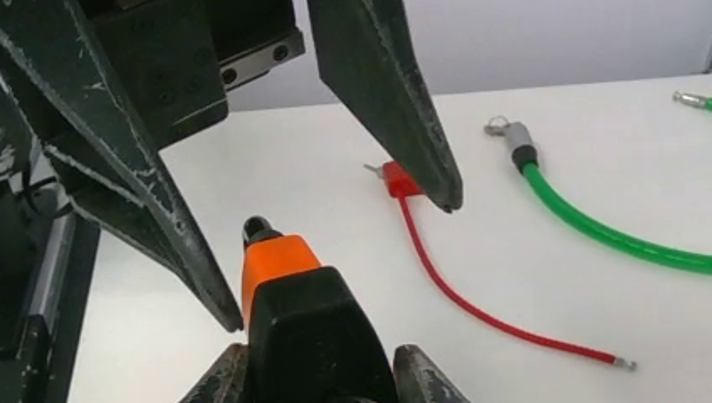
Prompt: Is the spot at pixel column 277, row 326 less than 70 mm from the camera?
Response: no

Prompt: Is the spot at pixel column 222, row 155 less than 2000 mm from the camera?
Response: yes

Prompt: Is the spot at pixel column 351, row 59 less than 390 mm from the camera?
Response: yes

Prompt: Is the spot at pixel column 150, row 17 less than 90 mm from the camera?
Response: no

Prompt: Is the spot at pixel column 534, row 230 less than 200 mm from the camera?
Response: no

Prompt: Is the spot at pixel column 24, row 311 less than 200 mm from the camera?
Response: no

